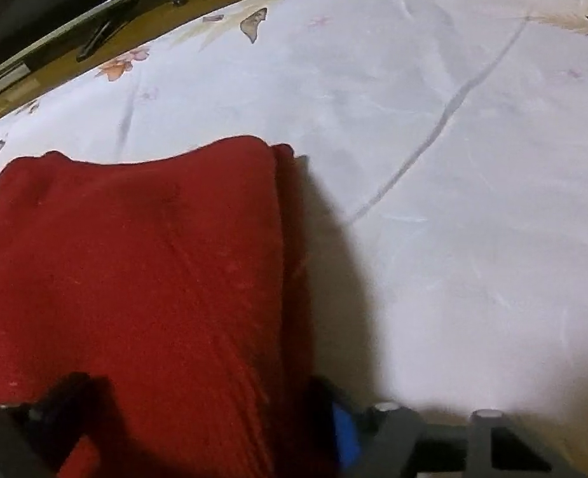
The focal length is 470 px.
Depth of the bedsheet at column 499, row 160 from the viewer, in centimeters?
The bedsheet at column 499, row 160 sits about 20.8 cm away.
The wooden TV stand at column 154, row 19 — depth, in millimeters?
Close to 810 mm.
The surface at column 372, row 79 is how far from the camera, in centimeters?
It's about 28.1 cm away.
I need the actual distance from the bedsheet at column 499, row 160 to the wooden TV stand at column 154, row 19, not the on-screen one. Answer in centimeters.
Roughly 79.6 cm.
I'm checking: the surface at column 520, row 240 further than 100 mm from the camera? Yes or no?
Yes
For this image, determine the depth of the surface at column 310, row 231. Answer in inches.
It's 8.4 in away.
